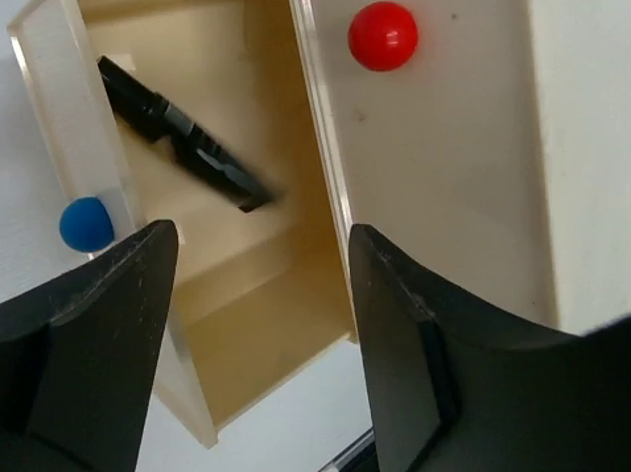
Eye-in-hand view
In the photo, the pulled-out drawer @ (247, 284) appears, relative to the blue knob @ (86, 223), more to the right.
Carrying the black tube to the red knob @ (382, 36) means a horizontal move to the right in the frame.
Vertical direction of the pulled-out drawer @ (247, 284) from the black tube in the frame: down
Toward the black tube, the blue knob @ (86, 223) must move in the image in this vertical direction: up.
Distance to the camera of the pulled-out drawer @ (247, 284), compared with the blue knob @ (86, 223): farther.
toward the pulled-out drawer @ (247, 284), the camera-relative depth direction for the red knob @ (382, 36): farther
